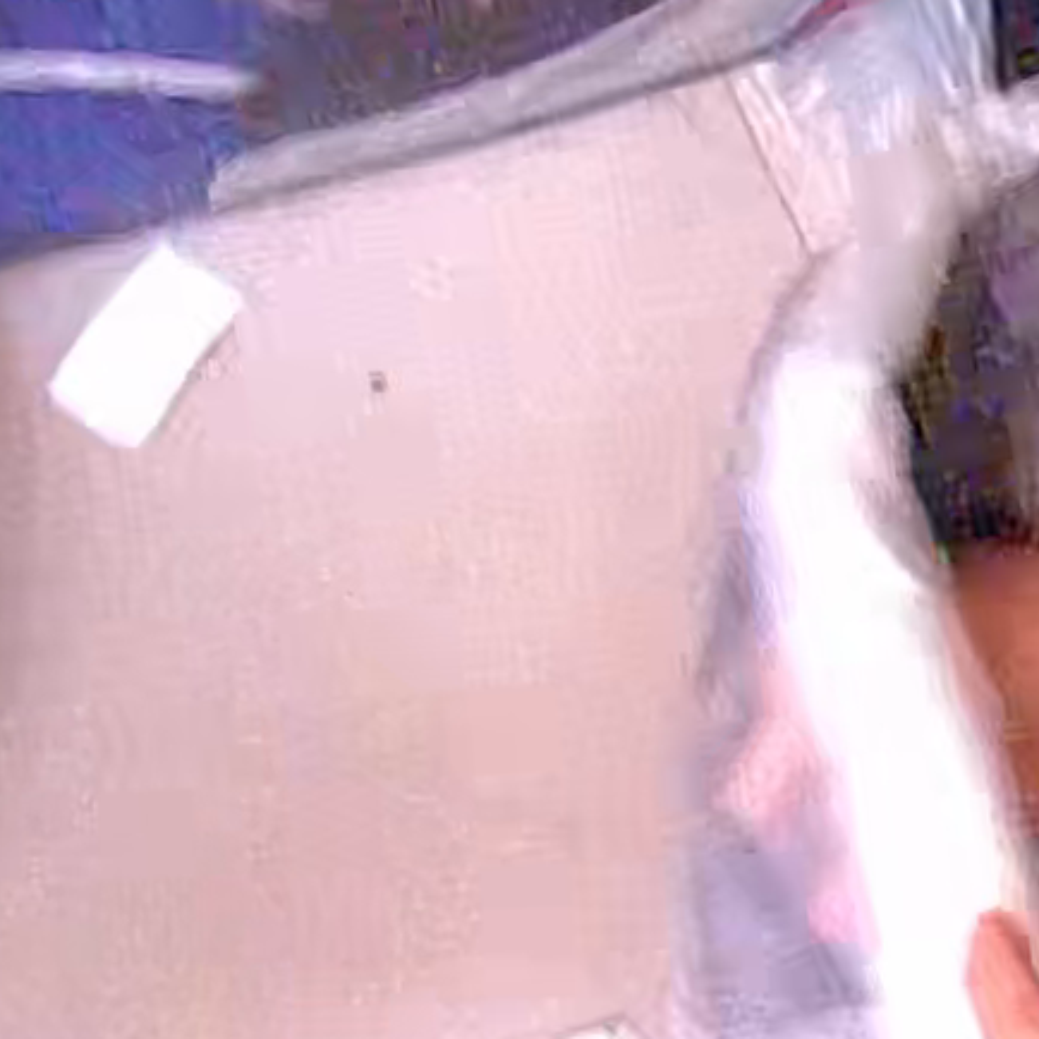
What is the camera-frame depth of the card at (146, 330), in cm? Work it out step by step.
Edges: (205, 265), (86, 430)
True span parallel to the image plane: about 11.7 cm
Apparent span = sqrt((205 - 86)^2 + (430 - 265)^2) = 203 px
Focal length: about 1730 px
Depth = focal length * true span / apparent span = 1730 * 11.7 / 203 = 99.7 cm
